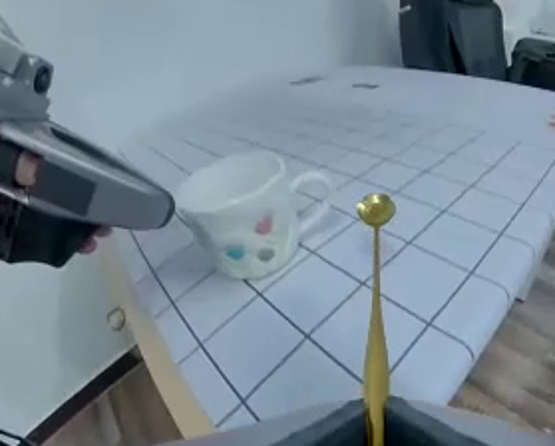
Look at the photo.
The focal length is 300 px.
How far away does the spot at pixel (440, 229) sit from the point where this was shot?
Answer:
10.6 inches or so.
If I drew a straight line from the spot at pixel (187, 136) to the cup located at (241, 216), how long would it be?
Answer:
Just about 23.8 inches.
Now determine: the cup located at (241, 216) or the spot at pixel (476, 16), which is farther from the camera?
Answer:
the spot at pixel (476, 16)
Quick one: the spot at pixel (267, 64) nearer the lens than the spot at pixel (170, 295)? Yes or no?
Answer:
no
